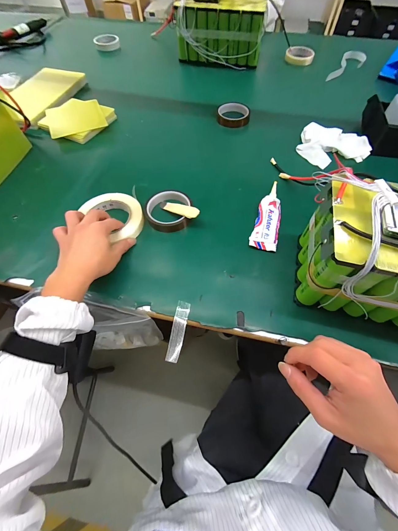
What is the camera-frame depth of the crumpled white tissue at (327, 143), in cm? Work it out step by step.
Edges: (300, 133), (370, 154)
Real size across the line of sight ~ 17.5 cm
Apparent size = sqrt((370 - 300)**2 + (154 - 133)**2) = 73 px
Focal length ~ 230 px
Distance from the camera = focal length * real size / apparent size = 230 * 17.5 / 73 = 55.1 cm
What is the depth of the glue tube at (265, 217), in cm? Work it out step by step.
Edges: (275, 181), (264, 251)
Real size across the line of sight ~ 13.8 cm
Apparent size = sqrt((275 - 264)**2 + (251 - 181)**2) = 71 px
Distance from the camera = focal length * real size / apparent size = 230 * 13.8 / 71 = 44.7 cm
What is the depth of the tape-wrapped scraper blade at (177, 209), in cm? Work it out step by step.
Edges: (163, 204), (198, 215)
Real size across the line of sight ~ 7.2 cm
Apparent size = sqrt((198 - 163)**2 + (215 - 204)**2) = 37 px
Distance from the camera = focal length * real size / apparent size = 230 * 7.2 / 37 = 44.8 cm
